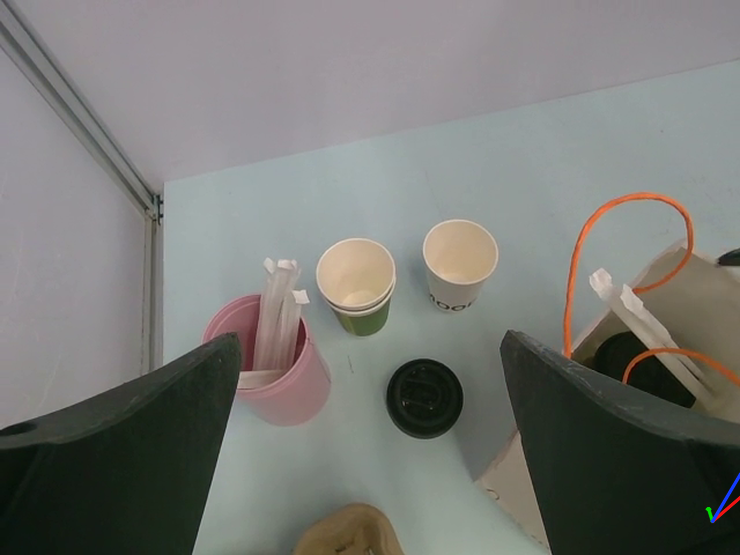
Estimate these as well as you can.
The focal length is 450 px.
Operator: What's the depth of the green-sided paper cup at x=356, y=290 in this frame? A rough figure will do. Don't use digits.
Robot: Sixty-one centimetres.
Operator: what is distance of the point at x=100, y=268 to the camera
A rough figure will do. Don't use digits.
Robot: Fifty-nine centimetres.
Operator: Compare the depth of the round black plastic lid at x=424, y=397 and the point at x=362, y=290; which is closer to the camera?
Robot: The round black plastic lid at x=424, y=397.
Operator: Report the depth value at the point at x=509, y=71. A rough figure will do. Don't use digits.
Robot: Seventy-two centimetres.
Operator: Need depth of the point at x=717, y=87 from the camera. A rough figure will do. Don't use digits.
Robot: Seventy-nine centimetres.
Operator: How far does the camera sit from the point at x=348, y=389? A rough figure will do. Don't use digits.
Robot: Fifty-seven centimetres.
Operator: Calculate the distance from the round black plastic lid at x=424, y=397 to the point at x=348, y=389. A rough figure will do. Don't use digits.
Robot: Ten centimetres.
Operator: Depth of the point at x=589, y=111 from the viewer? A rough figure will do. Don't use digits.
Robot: Seventy-eight centimetres.
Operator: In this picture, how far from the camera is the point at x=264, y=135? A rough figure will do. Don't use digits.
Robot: Seventy-two centimetres.
